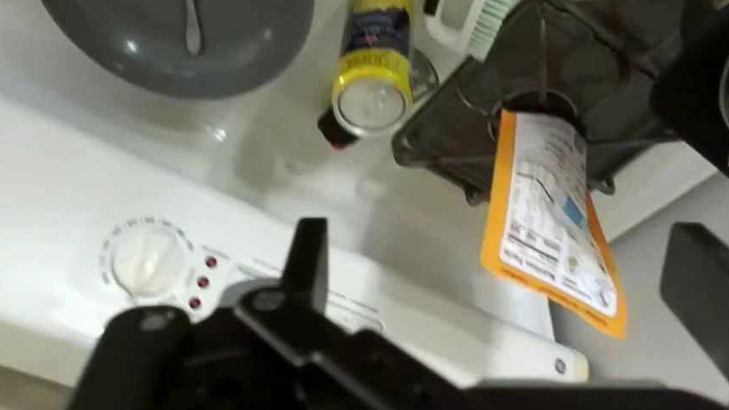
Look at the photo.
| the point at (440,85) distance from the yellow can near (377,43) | 15.1 cm |
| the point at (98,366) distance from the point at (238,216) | 43.7 cm |
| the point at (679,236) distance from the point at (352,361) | 9.9 cm |
